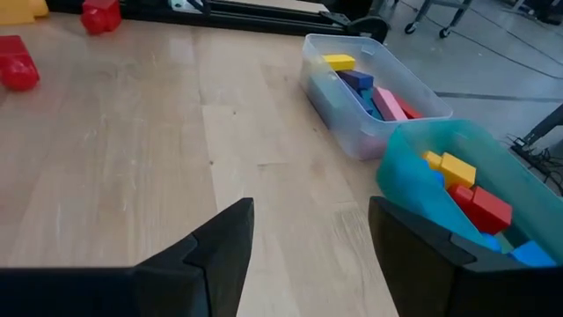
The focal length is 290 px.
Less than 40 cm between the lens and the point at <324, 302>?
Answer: yes
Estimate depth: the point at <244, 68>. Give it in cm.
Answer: 41.7 cm
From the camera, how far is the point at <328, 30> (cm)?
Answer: 54.1 cm
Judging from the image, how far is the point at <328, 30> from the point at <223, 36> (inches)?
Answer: 8.0 in
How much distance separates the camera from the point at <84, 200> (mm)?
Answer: 228 mm
